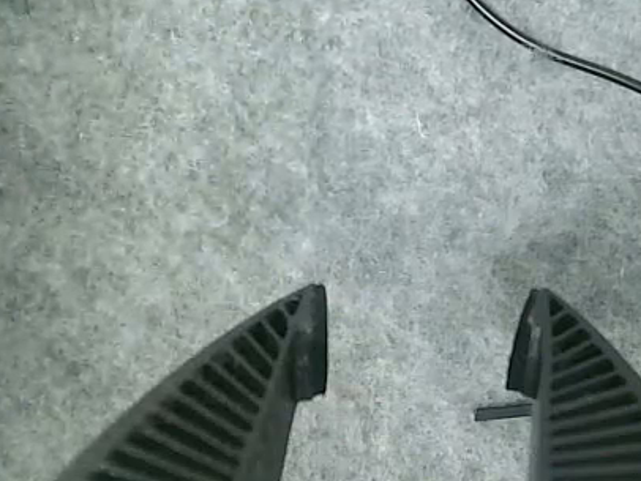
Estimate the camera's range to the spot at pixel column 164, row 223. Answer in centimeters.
The estimated depth of the spot at pixel column 164, row 223 from the camera is 22.1 cm.
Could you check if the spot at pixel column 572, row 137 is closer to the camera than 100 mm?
no
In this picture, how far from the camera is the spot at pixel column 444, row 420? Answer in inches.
The spot at pixel column 444, row 420 sits 8.3 in from the camera.
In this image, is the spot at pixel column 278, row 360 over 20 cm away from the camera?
no
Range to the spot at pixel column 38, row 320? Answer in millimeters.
Relative to the camera, the spot at pixel column 38, row 320 sits at a depth of 222 mm.
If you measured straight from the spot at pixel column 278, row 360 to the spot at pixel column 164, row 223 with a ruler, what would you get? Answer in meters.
The direct distance between the spot at pixel column 278, row 360 and the spot at pixel column 164, row 223 works out to 0.119 m.
